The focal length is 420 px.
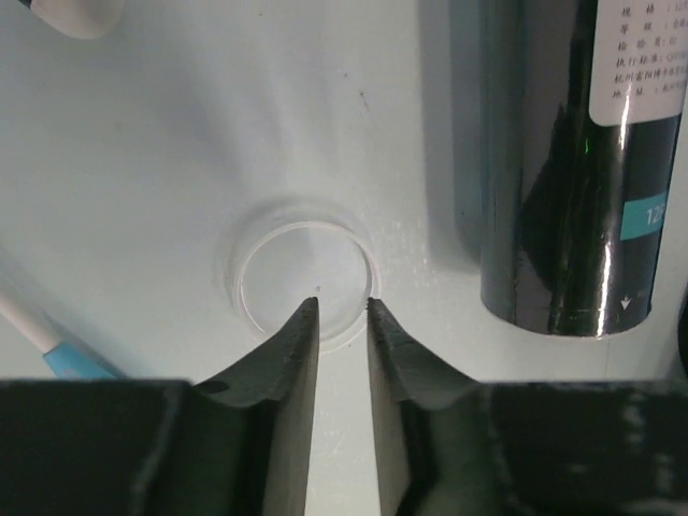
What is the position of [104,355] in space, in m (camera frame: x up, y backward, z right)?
(-0.042, -0.184, -0.107)

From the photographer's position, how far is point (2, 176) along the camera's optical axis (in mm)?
155

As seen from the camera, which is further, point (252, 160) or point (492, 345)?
point (492, 345)

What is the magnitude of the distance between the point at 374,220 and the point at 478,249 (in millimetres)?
56

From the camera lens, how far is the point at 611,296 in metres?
0.146

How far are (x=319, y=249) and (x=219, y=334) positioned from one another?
6.0 cm

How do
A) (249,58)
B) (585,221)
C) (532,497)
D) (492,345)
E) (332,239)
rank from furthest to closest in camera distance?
(492,345)
(332,239)
(249,58)
(585,221)
(532,497)

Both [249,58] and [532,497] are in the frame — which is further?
[249,58]

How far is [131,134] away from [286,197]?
0.208 feet

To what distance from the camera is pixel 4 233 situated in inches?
6.34

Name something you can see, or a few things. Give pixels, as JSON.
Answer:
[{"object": "clear lid", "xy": [303, 282]}]

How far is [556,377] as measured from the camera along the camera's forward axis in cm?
24.3

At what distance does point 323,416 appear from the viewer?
0.719 ft

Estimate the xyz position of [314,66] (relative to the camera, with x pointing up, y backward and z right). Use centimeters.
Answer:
(7.7, -16.4, -1.3)

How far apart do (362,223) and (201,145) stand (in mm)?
74

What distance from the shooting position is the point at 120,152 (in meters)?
0.160

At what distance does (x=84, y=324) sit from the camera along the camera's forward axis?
0.178 m

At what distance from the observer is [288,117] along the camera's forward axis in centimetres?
16.9
